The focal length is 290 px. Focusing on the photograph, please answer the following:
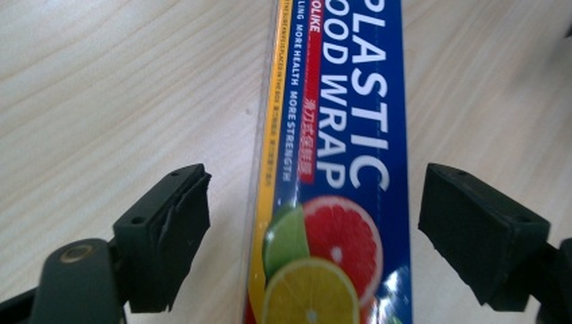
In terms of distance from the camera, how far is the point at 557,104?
0.194 m

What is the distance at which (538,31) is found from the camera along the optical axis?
21.0cm

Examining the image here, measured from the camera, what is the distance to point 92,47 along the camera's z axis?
5.78 inches

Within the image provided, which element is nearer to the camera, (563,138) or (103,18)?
(103,18)

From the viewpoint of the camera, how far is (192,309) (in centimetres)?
12.5

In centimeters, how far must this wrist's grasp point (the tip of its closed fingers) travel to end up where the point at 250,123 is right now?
5.5

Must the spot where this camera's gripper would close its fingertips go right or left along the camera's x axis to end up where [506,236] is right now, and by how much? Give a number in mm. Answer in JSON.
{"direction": "right", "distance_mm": 39}

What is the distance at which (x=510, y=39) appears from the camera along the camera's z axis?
203mm

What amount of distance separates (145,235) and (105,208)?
0.272 feet

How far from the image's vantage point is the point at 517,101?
18.9 centimetres

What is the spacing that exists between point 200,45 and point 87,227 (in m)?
0.105

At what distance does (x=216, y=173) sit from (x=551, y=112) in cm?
21.7

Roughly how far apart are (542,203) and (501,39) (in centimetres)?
11.3

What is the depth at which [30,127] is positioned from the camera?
0.433 feet

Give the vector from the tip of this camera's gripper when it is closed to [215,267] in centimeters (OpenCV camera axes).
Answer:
(-4.2, 4.0, 1.8)

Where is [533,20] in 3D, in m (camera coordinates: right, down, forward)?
(0.180, -0.103, 0.212)

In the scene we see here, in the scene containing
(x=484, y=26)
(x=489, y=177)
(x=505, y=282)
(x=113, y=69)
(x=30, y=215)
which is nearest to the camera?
(x=505, y=282)

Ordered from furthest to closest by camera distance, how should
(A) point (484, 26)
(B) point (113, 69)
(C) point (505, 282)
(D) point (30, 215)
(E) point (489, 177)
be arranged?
(A) point (484, 26), (E) point (489, 177), (B) point (113, 69), (D) point (30, 215), (C) point (505, 282)

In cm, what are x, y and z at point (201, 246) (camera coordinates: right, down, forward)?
(-3.8, 3.8, 13.3)

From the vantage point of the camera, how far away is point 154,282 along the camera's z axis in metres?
0.067

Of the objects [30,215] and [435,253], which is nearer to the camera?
[30,215]

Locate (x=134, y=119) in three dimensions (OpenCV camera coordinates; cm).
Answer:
(-7.4, -2.1, 14.2)

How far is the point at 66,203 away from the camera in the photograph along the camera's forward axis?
127 mm

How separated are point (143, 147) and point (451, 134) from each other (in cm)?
17.0

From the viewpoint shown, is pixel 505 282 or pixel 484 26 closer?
pixel 505 282

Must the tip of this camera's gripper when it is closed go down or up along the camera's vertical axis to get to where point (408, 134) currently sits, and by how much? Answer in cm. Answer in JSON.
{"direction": "up", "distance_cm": 2.4}

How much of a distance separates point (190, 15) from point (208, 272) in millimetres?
136
